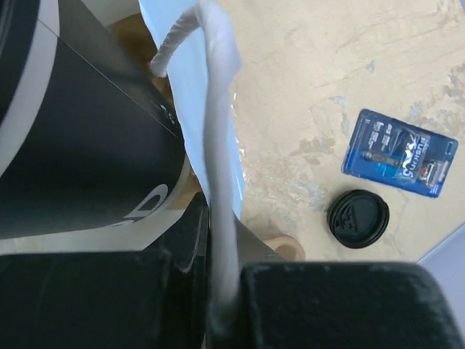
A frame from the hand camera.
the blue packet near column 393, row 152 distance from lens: 498 millimetres
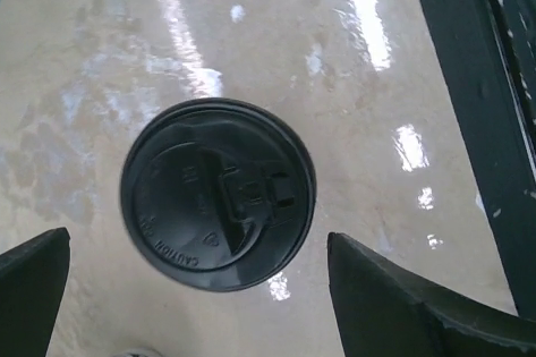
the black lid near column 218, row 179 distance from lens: 189 millimetres
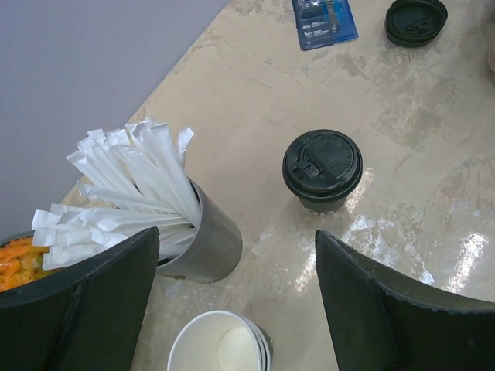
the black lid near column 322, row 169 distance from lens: 334 millimetres
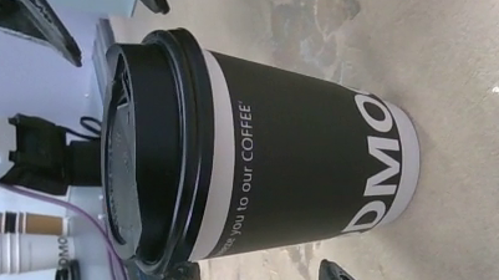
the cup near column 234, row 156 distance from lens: 153 millimetres
